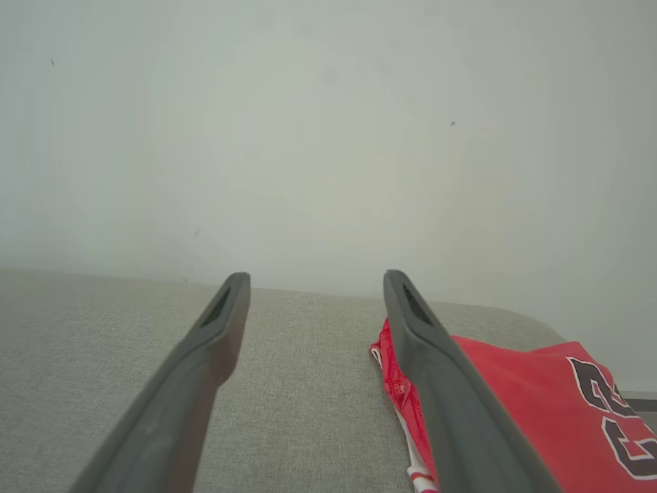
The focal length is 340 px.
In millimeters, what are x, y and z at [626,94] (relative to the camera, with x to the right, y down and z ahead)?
(412, -210, 460)

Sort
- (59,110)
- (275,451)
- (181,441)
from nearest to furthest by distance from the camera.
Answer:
(181,441) < (275,451) < (59,110)

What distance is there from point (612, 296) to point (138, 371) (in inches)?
28.21

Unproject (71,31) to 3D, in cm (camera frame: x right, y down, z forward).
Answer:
(-34.8, -29.1, 45.8)

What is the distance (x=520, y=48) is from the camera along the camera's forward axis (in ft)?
1.48

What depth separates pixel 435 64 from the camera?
461mm

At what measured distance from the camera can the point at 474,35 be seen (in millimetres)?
448

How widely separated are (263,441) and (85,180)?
1.702ft

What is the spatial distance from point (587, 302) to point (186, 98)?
0.73m

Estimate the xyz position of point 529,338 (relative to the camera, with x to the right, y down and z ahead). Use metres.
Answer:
(0.231, 0.105, 0.373)

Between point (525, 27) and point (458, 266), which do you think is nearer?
point (525, 27)

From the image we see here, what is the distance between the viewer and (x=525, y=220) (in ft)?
1.73

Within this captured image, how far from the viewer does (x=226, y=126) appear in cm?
49.6

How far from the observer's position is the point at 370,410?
9.61 inches

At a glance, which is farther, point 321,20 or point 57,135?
point 57,135

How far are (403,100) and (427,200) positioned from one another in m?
0.15

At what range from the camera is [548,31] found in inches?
17.42

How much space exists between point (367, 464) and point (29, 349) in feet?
0.95

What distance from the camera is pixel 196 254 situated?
56.8cm

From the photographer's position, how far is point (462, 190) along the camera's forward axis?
1.691 ft

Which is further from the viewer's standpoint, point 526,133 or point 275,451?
point 526,133

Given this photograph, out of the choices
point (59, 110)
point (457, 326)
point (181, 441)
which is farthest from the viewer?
point (59, 110)

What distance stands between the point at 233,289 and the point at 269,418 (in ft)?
0.56
